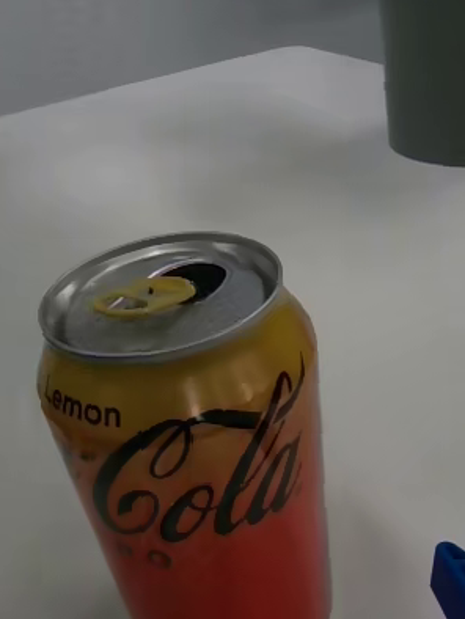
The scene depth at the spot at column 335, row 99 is 74 centimeters.
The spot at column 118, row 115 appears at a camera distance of 84 centimeters.
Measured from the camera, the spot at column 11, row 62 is 142 centimeters away.
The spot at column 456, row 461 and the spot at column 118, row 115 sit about 71 centimeters from each other.
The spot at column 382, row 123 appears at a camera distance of 64 centimeters.
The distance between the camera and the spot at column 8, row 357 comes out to 35 centimeters.
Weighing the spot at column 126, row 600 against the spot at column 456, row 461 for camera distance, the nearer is the spot at column 126, row 600.
